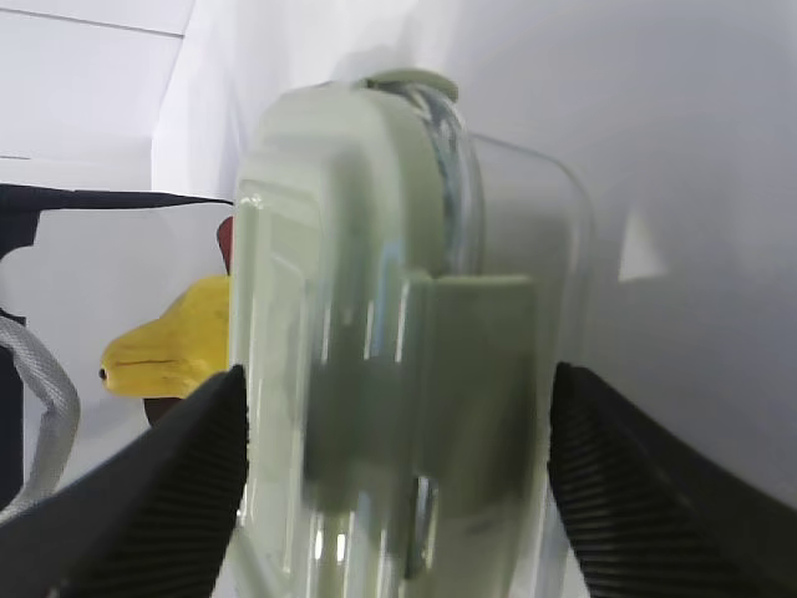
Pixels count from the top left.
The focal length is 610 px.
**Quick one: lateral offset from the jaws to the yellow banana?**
It's 103mm left.

